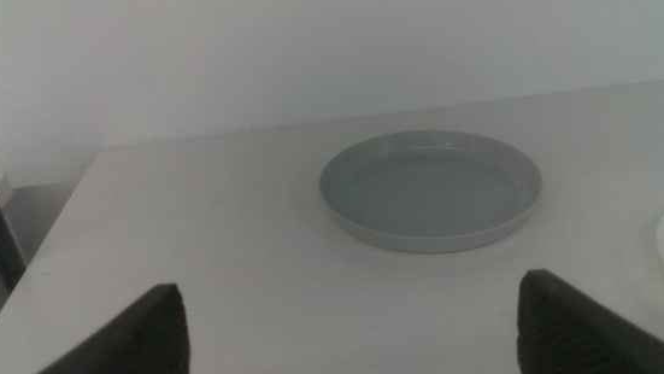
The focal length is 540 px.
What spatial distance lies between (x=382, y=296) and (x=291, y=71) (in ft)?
1.070

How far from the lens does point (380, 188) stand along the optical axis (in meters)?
0.498

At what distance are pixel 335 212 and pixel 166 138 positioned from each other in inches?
11.44

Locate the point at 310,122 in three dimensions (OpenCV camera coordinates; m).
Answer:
(-0.026, -0.077, 0.650)

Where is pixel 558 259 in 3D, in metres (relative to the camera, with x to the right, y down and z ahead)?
(0.164, 0.053, 0.396)

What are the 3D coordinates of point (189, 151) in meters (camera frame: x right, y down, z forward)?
(-0.162, -0.041, 0.625)

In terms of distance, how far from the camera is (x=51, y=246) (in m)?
0.473

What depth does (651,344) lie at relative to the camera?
8.5cm

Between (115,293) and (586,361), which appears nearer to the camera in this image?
(586,361)

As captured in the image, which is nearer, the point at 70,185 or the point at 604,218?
the point at 604,218

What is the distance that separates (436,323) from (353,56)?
357 millimetres

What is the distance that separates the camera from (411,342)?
0.342 m

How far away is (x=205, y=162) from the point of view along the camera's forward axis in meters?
0.595

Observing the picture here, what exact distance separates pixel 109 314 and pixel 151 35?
1.056ft

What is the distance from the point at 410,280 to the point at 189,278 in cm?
16.6

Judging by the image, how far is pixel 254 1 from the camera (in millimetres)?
580

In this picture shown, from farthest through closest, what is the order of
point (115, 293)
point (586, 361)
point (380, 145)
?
point (380, 145) → point (115, 293) → point (586, 361)

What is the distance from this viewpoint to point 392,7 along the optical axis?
595 mm

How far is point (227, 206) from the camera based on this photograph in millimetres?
504

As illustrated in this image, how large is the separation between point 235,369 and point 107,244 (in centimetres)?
19.5

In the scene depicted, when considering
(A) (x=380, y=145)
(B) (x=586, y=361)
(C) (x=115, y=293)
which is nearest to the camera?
(B) (x=586, y=361)

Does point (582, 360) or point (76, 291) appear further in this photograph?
point (76, 291)

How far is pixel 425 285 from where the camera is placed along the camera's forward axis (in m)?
0.385
